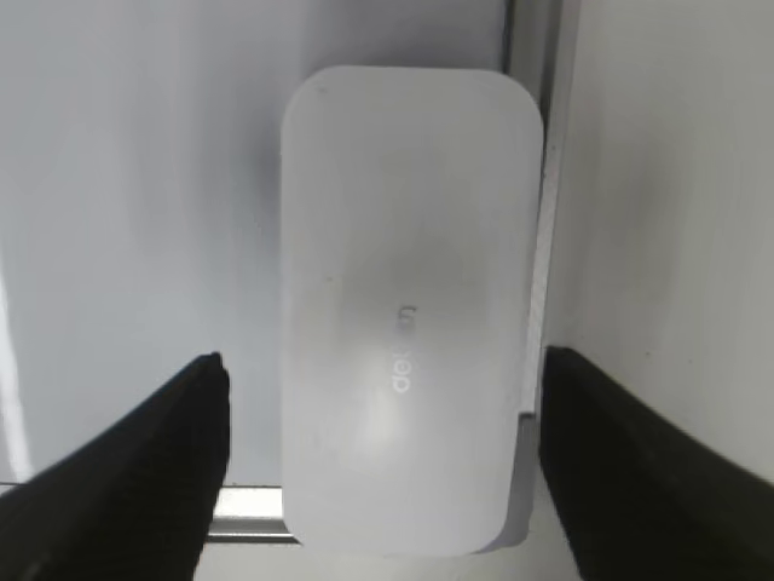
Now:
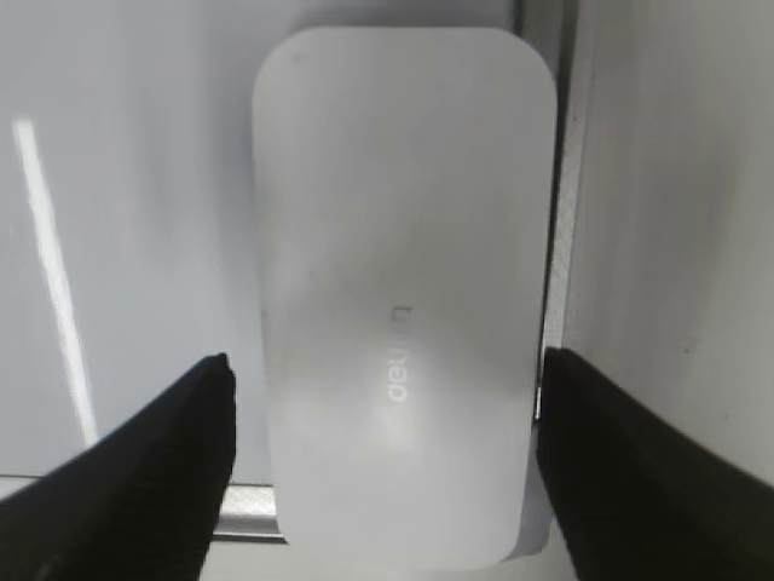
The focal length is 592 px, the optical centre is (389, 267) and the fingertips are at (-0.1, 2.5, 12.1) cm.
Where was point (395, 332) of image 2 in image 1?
[400, 329]
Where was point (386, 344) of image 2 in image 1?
[391, 341]
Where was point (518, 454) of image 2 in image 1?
[504, 446]
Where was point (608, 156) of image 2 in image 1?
[581, 180]
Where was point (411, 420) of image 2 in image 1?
[411, 413]
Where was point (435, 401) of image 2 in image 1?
[434, 393]
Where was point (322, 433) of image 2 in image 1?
[330, 428]
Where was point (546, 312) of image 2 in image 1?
[528, 316]
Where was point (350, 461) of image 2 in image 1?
[355, 455]
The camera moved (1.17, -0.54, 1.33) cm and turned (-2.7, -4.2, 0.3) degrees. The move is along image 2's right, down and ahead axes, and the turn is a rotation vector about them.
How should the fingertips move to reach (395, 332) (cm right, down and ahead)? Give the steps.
Match in image 1: (400, 329)
Lens distortion: small
Corrected for the turn = (400, 329) rotated by (2.7, 4.2, -0.3) degrees = (444, 301)
Disparity in x = 444 - 395 = 49 px
Pixels from centre = 444 - 389 = 55 px
Depth = (focal length * move right - pixels from centre * move ahead) / disparity = (592 * 1.17 - 55 * 1.33) / 49 = (692.64 - 73.15) / 49 = 619.49 / 49 = 12.6 cm
Right of the camera = (x - centre x) * depth / focal length = (395 - 389) * 12.6 / 592 = 0.1 cm
Down from the camera = (y - centre y) * depth / focal length = (332 - 267) * 12.6 / 592 = 1.4 cm
From the fingertips = (right, down, depth) - fingertips = (0.1, 1.4, 12.6) - (-0.1, 2.5, 12.1) = (0.2, -1.1, 0.5) cm
Between the fingers? maybe
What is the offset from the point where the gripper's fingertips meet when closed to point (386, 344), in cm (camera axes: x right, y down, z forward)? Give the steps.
Match in image 1: (391, 341)
Lens distortion: small
Corrected for the turn = (391, 341) rotated by (2.7, 4.2, -0.3) degrees = (435, 313)
Disparity in x = 435 - 386 = 49 px
Pixels from centre = 435 - 389 = 46 px
Depth = (focal length * move right - pixels from centre * move ahead) / disparity = (592 * 1.17 - 46 * 1.33) / 49 = (692.64 - 61.18) / 49 = 631.46 / 49 = 12.9 cm
Right of the camera = (x - centre x) * depth / focal length = (386 - 389) * 12.9 / 592 = -0.1 cm
Down from the camera = (y - centre y) * depth / focal length = (344 - 267) * 12.9 / 592 = 1.7 cm
From the fingertips = (right, down, depth) - fingertips = (-0.1, 1.7, 12.9) - (-0.1, 2.5, 12.1) = (0.0, -0.8, 0.8) cm
Between the fingers? maybe
